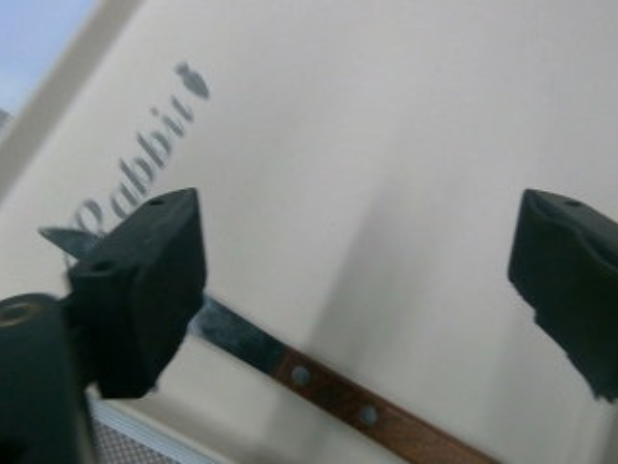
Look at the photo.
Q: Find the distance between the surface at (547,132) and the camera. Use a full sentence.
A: The camera sees the surface at (547,132) at a depth of 0.183 m.
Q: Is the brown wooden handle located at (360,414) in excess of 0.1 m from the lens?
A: yes
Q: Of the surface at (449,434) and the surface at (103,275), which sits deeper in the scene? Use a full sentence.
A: Given the surface at (449,434) and the surface at (103,275), the farther one from the lens is the surface at (449,434).
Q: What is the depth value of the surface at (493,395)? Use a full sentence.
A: The estimated depth of the surface at (493,395) from the camera is 0.156 m.
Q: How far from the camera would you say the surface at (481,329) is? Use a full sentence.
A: The surface at (481,329) has a depth from the camera of 0.162 m.
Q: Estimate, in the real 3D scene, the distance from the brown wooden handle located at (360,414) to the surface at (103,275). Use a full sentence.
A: The distance separating the brown wooden handle located at (360,414) and the surface at (103,275) is roughly 0.118 m.
